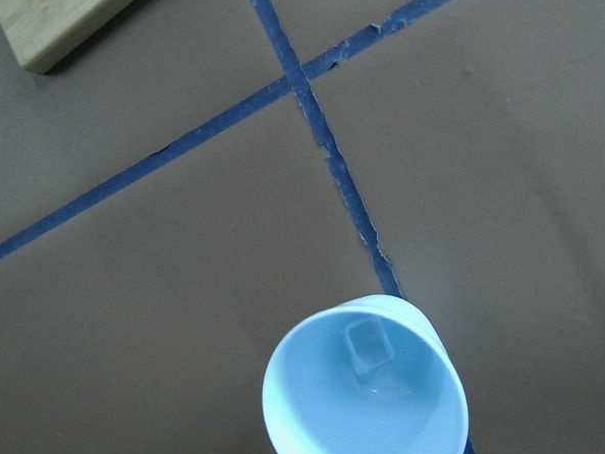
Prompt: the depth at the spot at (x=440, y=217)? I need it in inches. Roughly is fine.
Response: 10

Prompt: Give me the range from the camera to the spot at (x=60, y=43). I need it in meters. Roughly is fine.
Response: 0.29

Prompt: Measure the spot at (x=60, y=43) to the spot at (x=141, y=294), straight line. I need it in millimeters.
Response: 165

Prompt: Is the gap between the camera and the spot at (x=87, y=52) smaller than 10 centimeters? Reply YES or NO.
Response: NO

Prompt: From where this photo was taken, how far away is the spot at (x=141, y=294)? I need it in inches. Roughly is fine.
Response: 12

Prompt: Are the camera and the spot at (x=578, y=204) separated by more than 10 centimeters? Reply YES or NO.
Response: YES

